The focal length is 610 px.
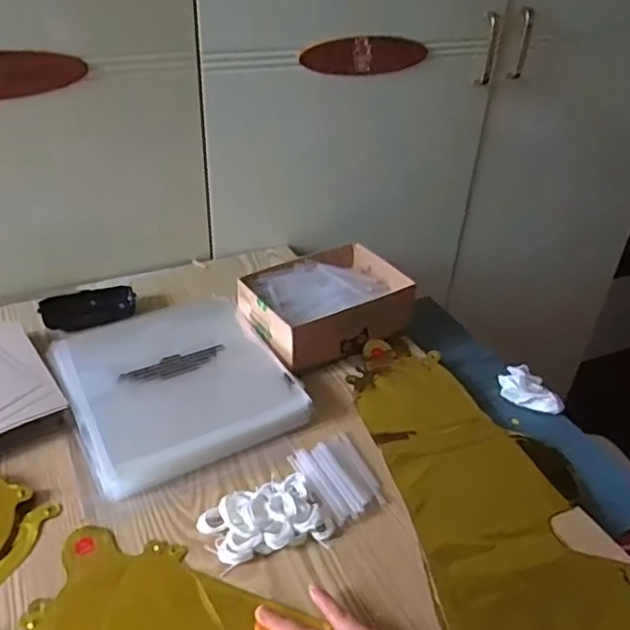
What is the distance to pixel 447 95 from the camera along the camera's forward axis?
94.3cm

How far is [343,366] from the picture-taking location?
71.8 centimetres

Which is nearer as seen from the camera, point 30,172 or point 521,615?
point 521,615

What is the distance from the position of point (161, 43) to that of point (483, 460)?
1283mm

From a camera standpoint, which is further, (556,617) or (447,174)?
(447,174)

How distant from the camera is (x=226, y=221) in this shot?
90.6 centimetres

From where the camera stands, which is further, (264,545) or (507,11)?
(507,11)

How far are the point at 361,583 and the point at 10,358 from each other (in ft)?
1.443

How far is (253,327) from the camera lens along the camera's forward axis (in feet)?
2.362

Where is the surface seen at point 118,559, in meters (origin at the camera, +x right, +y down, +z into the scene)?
(-0.162, 0.201, 0.505)

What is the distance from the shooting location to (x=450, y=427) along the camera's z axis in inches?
25.25

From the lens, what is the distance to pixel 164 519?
54.0 cm

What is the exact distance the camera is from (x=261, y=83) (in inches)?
31.99

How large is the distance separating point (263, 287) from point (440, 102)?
454 mm

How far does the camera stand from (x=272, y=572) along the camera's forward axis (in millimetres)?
506

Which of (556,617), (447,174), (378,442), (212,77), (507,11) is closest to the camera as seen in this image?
(556,617)

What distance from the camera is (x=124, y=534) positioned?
52.4 centimetres

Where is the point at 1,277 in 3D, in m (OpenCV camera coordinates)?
(-0.431, -0.051, 0.840)

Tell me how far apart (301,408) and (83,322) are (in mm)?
311

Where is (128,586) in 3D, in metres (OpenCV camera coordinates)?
(-0.148, 0.216, 0.486)

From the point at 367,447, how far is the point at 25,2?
4.237 ft

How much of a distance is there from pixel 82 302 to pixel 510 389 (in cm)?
53.5

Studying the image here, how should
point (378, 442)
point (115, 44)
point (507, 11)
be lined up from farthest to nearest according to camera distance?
point (115, 44)
point (507, 11)
point (378, 442)
